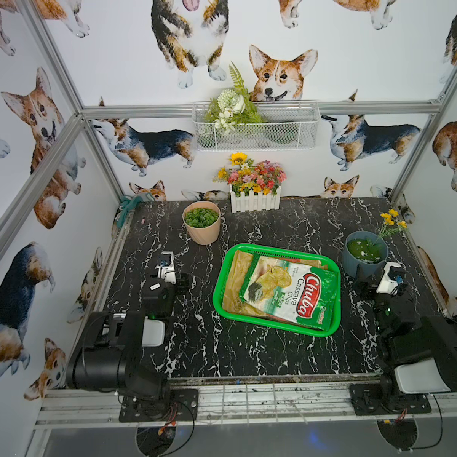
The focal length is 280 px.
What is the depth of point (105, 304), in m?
0.944
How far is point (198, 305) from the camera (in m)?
0.936
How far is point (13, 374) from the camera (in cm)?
66.5
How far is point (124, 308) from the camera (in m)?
0.936
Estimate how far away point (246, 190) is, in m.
1.119
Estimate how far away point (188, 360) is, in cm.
82.8
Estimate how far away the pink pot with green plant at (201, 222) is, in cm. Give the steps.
Edge pixels: (201, 201), (201, 243)
True size ≈ 16.3 cm
Size in the image = 243 - 201 = 42 px
Distance from the camera = focal length * true size / size in the image = 280 * 16.3 / 42 = 108.7 cm
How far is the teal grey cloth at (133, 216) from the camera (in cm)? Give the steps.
Edge pixels: (115, 216), (151, 216)
True size ≈ 15.5 cm
Size in the image = 151 - 115 = 36 px
Distance from the camera = focal length * true size / size in the image = 280 * 15.5 / 36 = 120.6 cm
